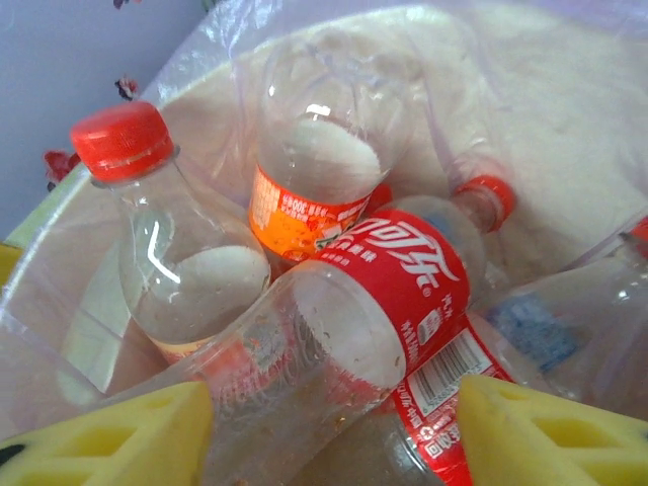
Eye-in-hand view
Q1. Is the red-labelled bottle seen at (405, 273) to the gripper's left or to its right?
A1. right

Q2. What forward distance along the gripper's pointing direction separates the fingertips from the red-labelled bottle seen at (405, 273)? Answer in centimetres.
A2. 6.0

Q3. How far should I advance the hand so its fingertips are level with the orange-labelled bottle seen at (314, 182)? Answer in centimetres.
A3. 9.1

